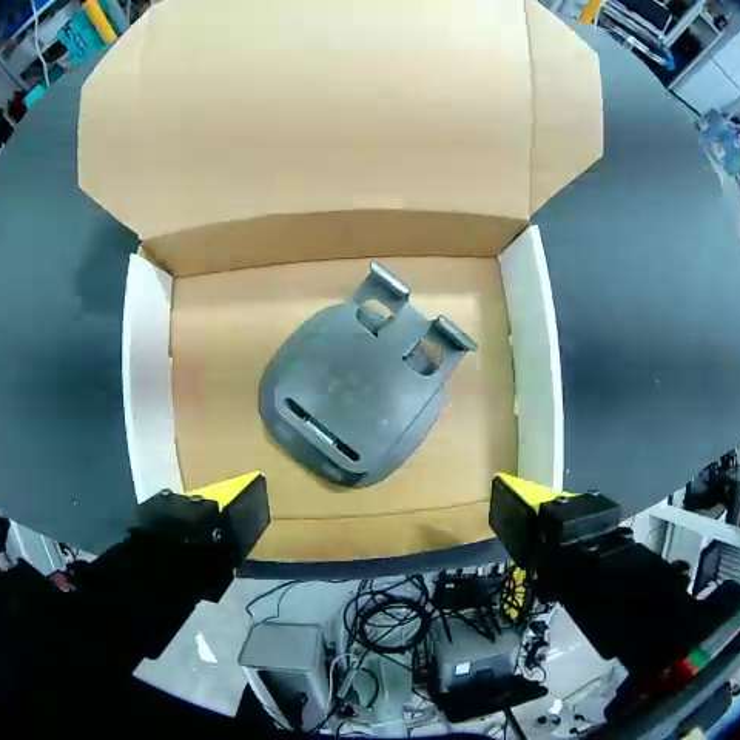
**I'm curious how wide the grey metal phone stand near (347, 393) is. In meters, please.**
I'd estimate 0.076 meters.

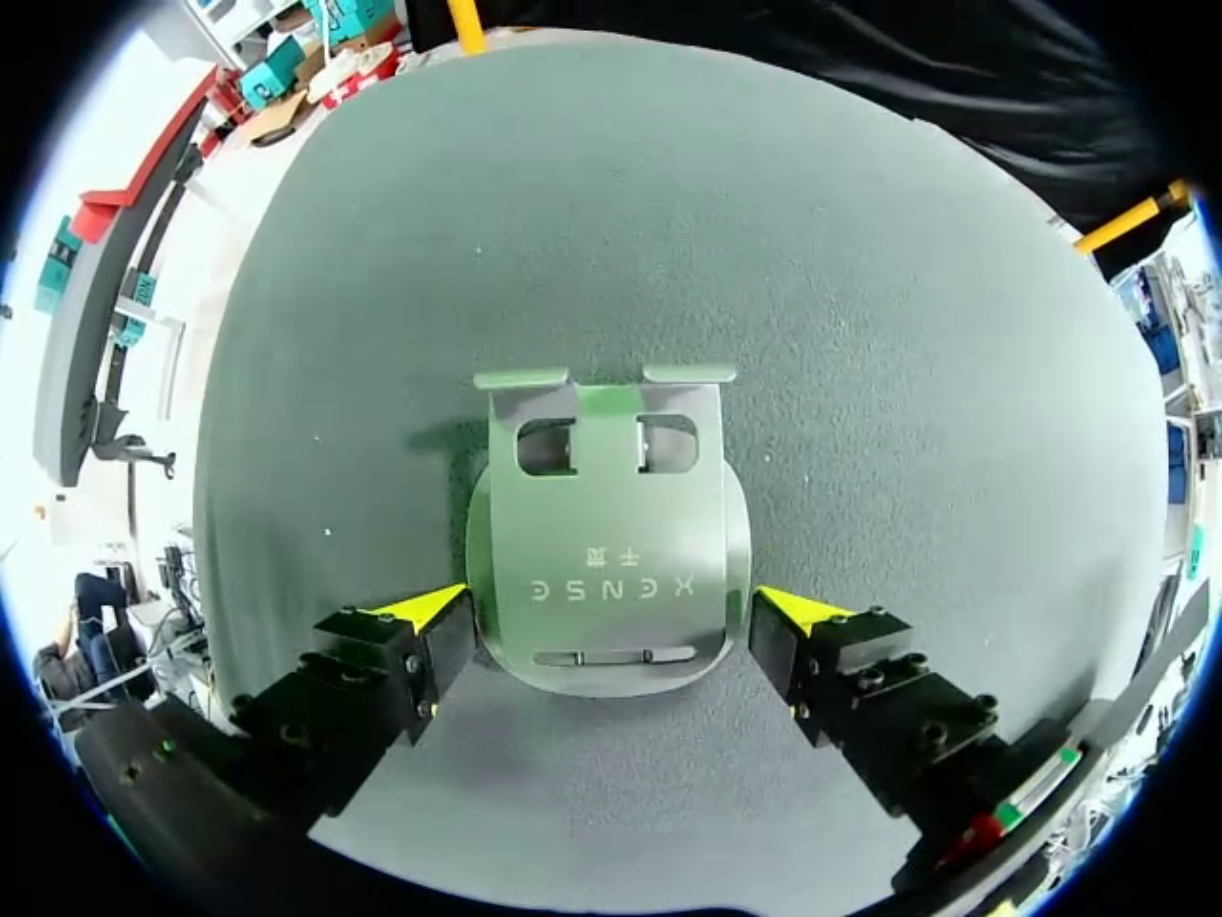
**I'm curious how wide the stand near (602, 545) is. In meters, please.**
I'd estimate 0.082 meters.

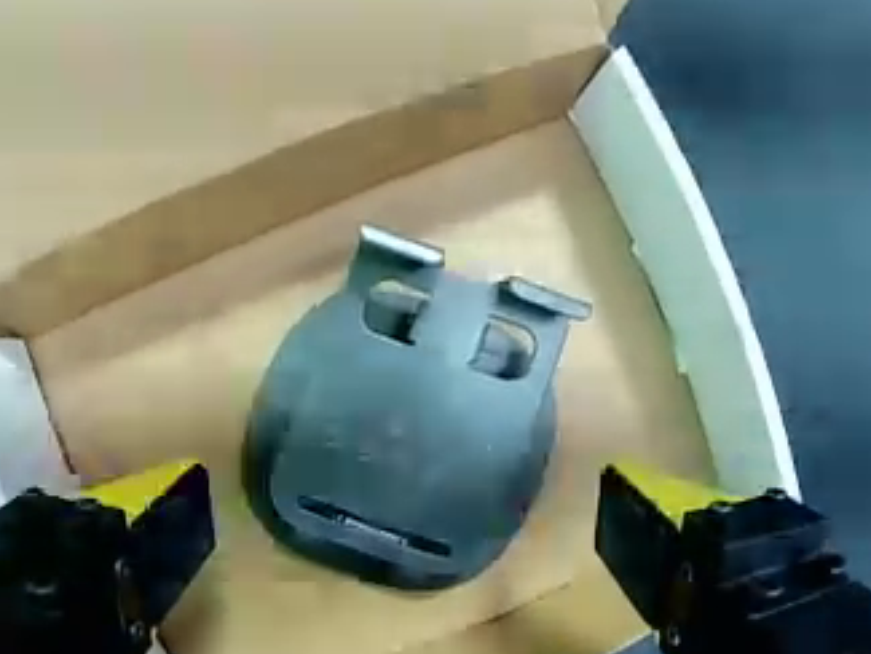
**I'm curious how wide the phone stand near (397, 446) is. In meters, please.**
I'd estimate 0.077 meters.

